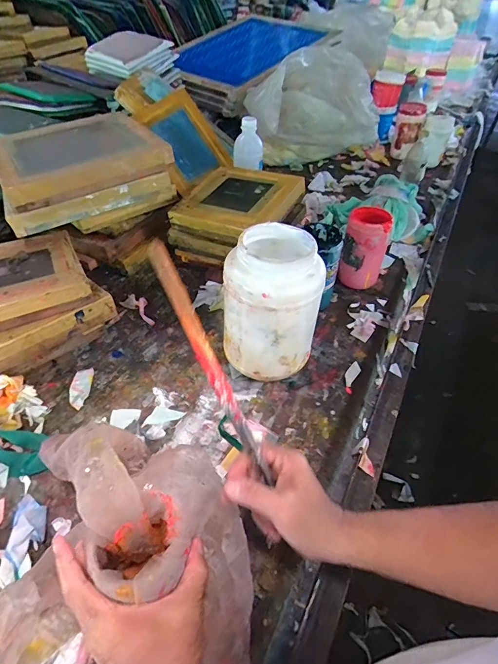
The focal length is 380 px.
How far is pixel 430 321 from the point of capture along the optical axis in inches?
89.37

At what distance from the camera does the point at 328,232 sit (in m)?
0.78

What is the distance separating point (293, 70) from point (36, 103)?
69.8 cm

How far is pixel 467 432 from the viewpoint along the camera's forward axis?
1.68 metres

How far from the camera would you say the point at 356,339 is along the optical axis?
78.2cm

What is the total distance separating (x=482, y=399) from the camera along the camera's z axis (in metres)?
1.96

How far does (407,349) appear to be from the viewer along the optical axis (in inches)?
29.84

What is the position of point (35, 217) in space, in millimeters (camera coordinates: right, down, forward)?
(-394, -212, 704)

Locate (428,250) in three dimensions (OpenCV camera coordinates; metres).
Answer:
(0.487, -0.221, 1.036)

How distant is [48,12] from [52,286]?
1584 millimetres

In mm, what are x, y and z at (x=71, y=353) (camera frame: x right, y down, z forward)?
(-331, 40, 710)

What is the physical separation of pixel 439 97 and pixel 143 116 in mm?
1306

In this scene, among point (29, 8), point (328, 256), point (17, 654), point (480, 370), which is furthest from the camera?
point (480, 370)

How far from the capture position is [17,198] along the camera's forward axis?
68.9 centimetres

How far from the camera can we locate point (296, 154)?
4.215 feet

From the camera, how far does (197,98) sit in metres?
1.31

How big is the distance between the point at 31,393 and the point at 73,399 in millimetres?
68

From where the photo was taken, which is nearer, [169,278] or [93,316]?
[169,278]

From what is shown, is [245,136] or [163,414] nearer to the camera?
[163,414]

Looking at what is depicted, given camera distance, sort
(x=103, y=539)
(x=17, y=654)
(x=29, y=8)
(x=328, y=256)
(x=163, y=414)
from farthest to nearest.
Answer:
(x=29, y=8)
(x=328, y=256)
(x=163, y=414)
(x=17, y=654)
(x=103, y=539)

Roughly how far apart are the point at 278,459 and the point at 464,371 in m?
2.05

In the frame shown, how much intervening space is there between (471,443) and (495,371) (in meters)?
0.69

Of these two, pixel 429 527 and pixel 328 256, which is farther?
pixel 328 256
